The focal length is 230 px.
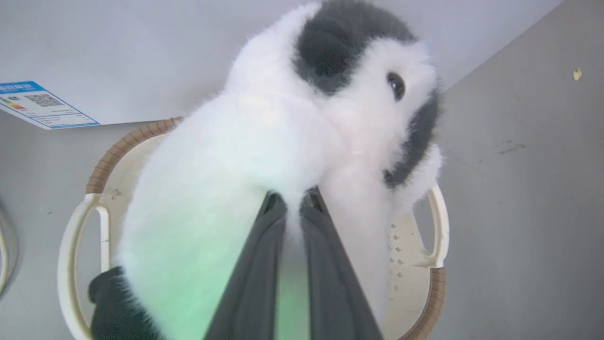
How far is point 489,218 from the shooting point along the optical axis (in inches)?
15.65

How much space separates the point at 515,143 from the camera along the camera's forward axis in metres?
0.449

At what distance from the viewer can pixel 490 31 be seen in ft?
0.790

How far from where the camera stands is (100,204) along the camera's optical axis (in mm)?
196

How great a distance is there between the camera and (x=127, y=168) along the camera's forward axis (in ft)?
0.710

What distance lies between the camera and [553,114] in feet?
1.586

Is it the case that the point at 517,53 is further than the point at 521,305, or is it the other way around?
the point at 517,53

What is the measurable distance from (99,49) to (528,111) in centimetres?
73.1

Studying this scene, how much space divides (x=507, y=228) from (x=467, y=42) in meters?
0.342

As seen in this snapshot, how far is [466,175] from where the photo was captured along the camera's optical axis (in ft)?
1.367

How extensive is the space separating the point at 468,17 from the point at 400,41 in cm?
17.4

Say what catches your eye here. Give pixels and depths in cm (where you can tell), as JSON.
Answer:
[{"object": "cream perforated plastic basket", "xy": [439, 226]}, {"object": "blue-edged label", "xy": [38, 105], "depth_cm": 25.6}, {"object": "fluffy white-and-black plush toy", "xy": [264, 156], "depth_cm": 9.7}]

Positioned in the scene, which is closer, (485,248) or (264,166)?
(264,166)

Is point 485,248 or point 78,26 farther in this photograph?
point 485,248

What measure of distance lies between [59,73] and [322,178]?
0.943ft

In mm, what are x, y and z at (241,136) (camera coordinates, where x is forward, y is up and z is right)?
(101, 12, -25)

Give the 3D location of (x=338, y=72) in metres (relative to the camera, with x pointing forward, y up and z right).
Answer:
(0.110, 0.044, 0.019)

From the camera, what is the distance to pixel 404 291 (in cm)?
22.7
